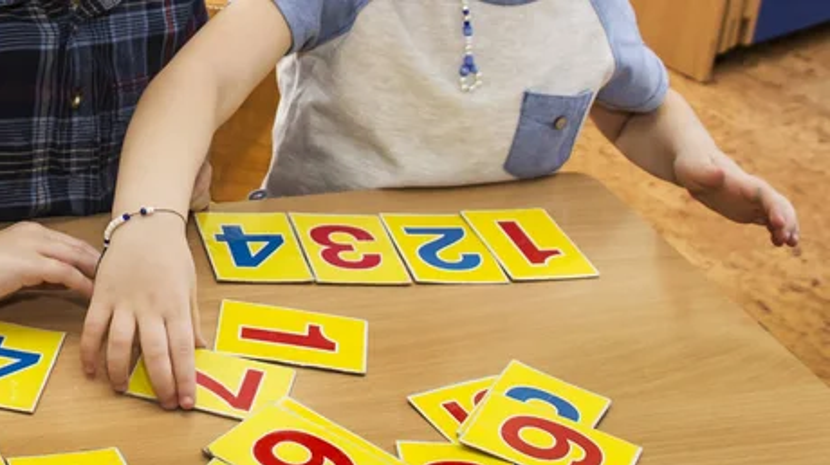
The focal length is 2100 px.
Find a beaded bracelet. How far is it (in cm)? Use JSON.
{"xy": [136, 215], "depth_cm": 133.9}
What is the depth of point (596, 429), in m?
1.235
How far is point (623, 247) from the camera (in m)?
1.440
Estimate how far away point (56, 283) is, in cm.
133.3
